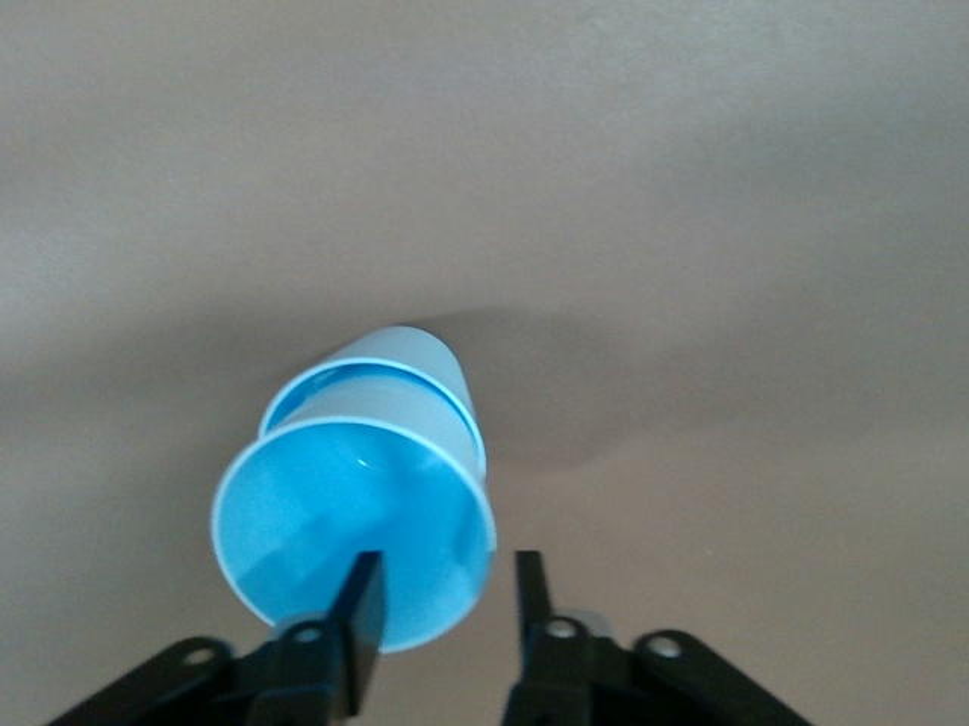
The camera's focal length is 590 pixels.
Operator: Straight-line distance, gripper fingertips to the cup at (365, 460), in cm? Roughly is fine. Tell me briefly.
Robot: The gap is 10 cm.
